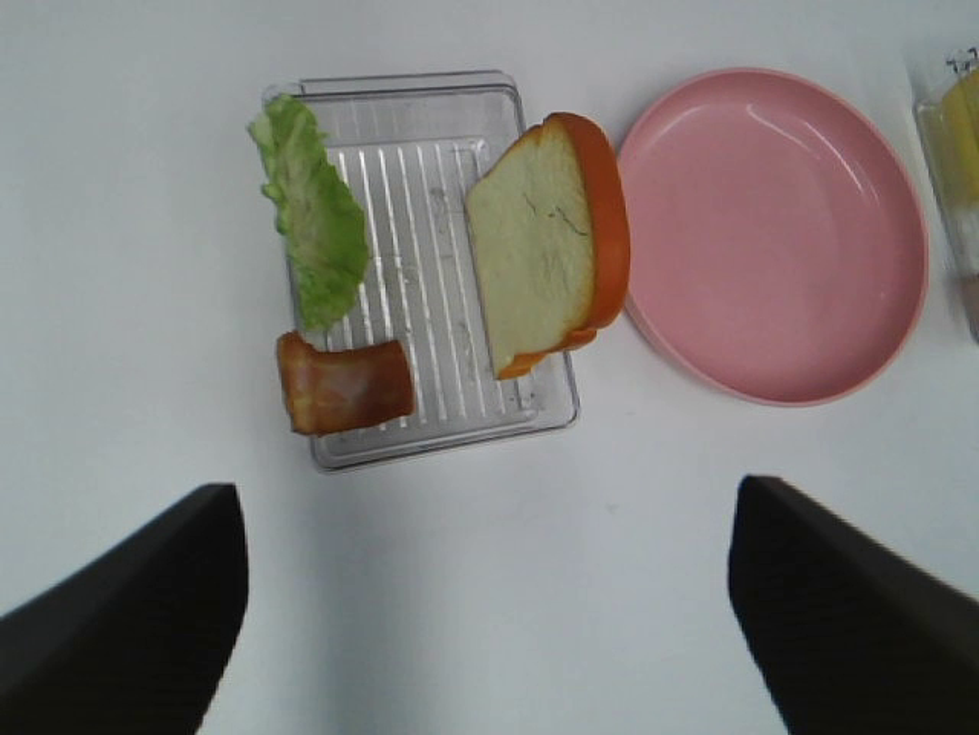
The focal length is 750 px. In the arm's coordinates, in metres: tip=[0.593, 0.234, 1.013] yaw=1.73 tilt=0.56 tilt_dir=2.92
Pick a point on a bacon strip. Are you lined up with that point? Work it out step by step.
Bacon strip: pixel (352, 389)
Going straight down, the gripper lands at: (350, 474)
Error right in the picture ~ -0.001 m
Error up in the picture ~ 0.044 m
Picture right, in the arm's axes = (cos(yaw), sin(yaw)) = (cos(1.73), sin(1.73)) = (-0.159, 0.987)
Picture up, in the arm's axes = (-sin(yaw), cos(yaw)) = (-0.987, -0.159)
Move = error right * picture right + error up * picture up = -0.001 * (-0.159, 0.987) + 0.044 * (-0.987, -0.159) = (-0.043, -0.008) m
New position = tip + move = (0.593, 0.234) + (-0.043, -0.008) = (0.550, 0.226) m
Distance to move = sqrt((-0.043)**2 + (-0.008)**2) = 0.044 m
Lined up (within 0.02 m)? 0.044 >= 0.02, so no
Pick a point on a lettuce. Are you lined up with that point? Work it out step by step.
Lettuce: pixel (317, 213)
Going straight down, the gripper lands at: (350, 474)
Error right in the picture ~ -0.024 m
Error up in the picture ~ 0.136 m
Picture right, in the arm's axes = (cos(yaw), sin(yaw)) = (cos(1.73), sin(1.73)) = (-0.159, 0.987)
Picture up, in the arm's axes = (-sin(yaw), cos(yaw)) = (-0.987, -0.159)
Move = error right * picture right + error up * picture up = -0.024 * (-0.159, 0.987) + 0.136 * (-0.987, -0.159) = (-0.130, -0.045) m
New position = tip + move = (0.593, 0.234) + (-0.130, -0.045) = (0.463, 0.189) m
Distance to move = sqrt((-0.130)**2 + (-0.045)**2) = 0.138 m
Lined up (within 0.02 m)? 0.138 >= 0.02, so no
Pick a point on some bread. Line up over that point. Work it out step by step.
Bread: pixel (548, 228)
Going straight down, the gripper lands at: (350, 474)
Error right in the picture ~ 0.076 m
Error up in the picture ~ 0.111 m
Picture right, in the arm's axes = (cos(yaw), sin(yaw)) = (cos(1.73), sin(1.73)) = (-0.159, 0.987)
Picture up, in the arm's axes = (-sin(yaw), cos(yaw)) = (-0.987, -0.159)
Move = error right * picture right + error up * picture up = 0.076 * (-0.159, 0.987) + 0.111 * (-0.987, -0.159) = (-0.122, 0.057) m
New position = tip + move = (0.593, 0.234) + (-0.122, 0.057) = (0.471, 0.291) m
Distance to move = sqrt((-0.122)**2 + 0.057**2) = 0.135 m
Lined up before the move (within 0.02 m)? 0.135 >= 0.02, so no
